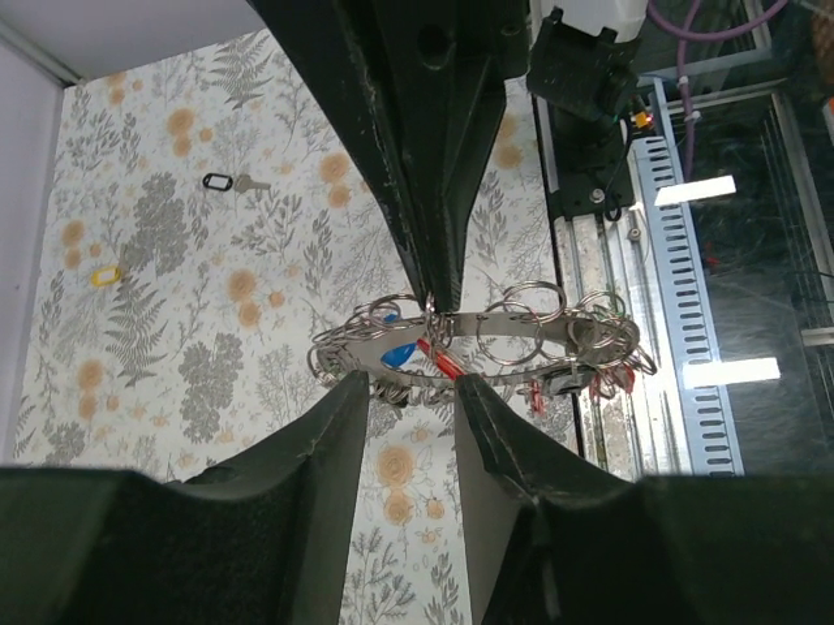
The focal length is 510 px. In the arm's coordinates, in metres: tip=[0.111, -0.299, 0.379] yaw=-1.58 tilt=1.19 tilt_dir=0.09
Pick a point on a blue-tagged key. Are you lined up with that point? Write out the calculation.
Blue-tagged key: at (398, 357)
Where the gripper would land if lowered vertically: (509, 447)
Gap right in the picture: about -0.013 m
Gap up in the picture: about 0.017 m
Picture right, in the arm's axes = (cos(yaw), sin(yaw)) = (cos(-1.58), sin(-1.58)) = (-0.009, -1.000)
Picture up, in the arm's axes = (-sin(yaw), cos(yaw)) = (1.000, -0.009)
Move = gap right * picture right + gap up * picture up = -0.013 * (-0.009, -1.000) + 0.017 * (1.000, -0.009) = (0.017, 0.013) m
Goal = tip + move = (0.111, -0.299) + (0.017, 0.013) = (0.128, -0.286) m
Length of the move = sqrt(0.017^2 + 0.013^2) = 0.021 m
Lined up (within 0.02 m)? 0.021 >= 0.02, so no
